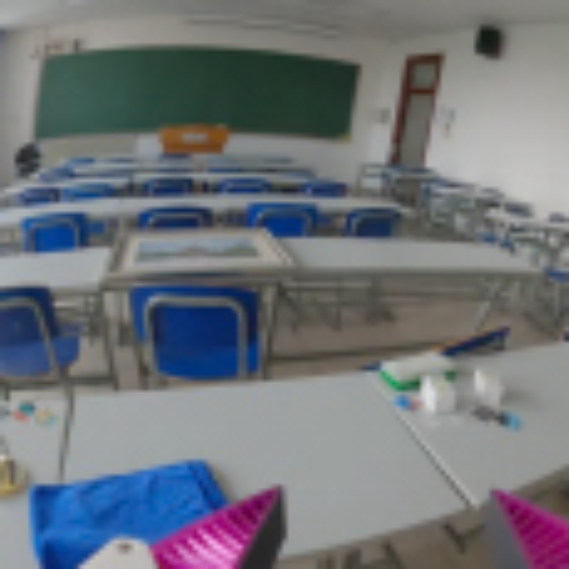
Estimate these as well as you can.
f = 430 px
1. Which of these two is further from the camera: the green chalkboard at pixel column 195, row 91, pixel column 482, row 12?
green chalkboard at pixel column 195, row 91
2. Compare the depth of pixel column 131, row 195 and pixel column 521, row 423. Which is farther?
pixel column 131, row 195
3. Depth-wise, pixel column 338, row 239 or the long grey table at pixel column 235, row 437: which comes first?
long grey table at pixel column 235, row 437
